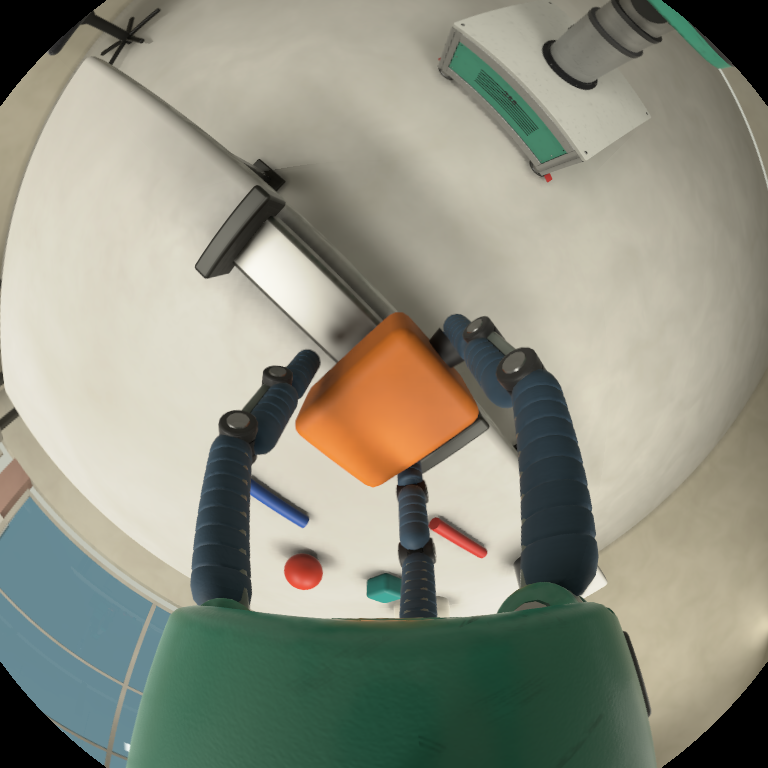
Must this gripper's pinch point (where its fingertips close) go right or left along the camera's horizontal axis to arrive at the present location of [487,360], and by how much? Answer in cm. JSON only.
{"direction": "right", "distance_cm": 3.2}

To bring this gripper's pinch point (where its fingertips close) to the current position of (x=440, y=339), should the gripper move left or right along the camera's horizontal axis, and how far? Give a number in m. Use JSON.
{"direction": "right", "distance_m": 0.026}

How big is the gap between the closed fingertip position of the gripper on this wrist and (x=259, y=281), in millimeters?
118

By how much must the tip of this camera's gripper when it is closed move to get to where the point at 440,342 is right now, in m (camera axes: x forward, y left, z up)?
(-0.018, -0.026, 0.025)

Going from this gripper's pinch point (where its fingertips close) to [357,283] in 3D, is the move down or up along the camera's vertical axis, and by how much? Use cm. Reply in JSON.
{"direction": "up", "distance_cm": 8.1}

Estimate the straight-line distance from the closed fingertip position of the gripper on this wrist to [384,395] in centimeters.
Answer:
3.0

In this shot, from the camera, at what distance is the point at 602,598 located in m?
1.603

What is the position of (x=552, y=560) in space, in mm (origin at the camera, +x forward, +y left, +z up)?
(36, -29, -30)

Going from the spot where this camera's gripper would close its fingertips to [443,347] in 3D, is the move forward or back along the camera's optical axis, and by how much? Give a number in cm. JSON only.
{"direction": "back", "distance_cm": 1.8}

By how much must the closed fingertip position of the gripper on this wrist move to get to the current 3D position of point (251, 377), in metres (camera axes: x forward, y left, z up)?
(0.076, 0.125, 0.009)

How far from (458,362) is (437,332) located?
0.066 ft

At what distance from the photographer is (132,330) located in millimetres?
216

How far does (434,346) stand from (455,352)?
12 millimetres

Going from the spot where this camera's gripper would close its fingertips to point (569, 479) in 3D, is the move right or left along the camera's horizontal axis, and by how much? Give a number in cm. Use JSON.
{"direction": "right", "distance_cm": 3.3}

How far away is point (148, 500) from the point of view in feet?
1.125

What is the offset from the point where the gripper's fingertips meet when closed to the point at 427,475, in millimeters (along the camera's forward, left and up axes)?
(130, -43, -96)

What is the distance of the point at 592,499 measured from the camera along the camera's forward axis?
5.054 feet

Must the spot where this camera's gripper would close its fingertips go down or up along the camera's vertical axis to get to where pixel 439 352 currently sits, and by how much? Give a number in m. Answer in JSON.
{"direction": "up", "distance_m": 0.020}

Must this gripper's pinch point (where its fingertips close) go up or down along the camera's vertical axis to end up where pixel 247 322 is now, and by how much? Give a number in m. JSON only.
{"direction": "up", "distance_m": 0.055}
